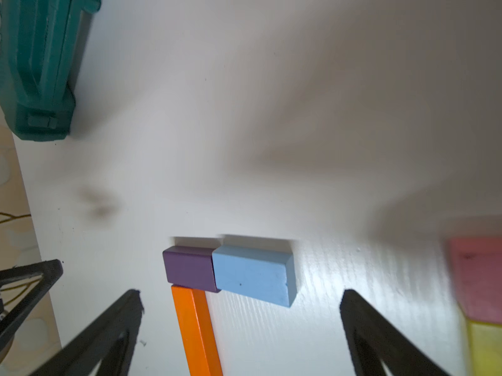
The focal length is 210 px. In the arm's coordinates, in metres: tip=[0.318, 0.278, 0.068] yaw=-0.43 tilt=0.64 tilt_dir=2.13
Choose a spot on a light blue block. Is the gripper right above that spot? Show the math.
Light blue block: pixel (252, 276)
Where the gripper would land: (277, 262)
Error right in the image ≈ -0.018 m
Error up in the image ≈ -0.015 m
Image right, in the arm's axes = (cos(yaw), sin(yaw)) = (cos(-0.43), sin(-0.43)) = (0.909, -0.417)
Image up, in the arm's axes = (-sin(yaw), cos(yaw)) = (0.417, 0.909)
Move = error right · image right + error up · image up = -0.018 · (0.909, -0.417) + (-0.015) · (0.417, 0.909) = (-0.023, -0.006) m
New position = tip + move = (0.318, 0.278) + (-0.023, -0.006) = (0.295, 0.272) m
Distance to move = √((-0.023)² + (-0.006)²) = 0.024 m
Lined up (within 0.02 m)? 0.024 ≥ 0.02, so no
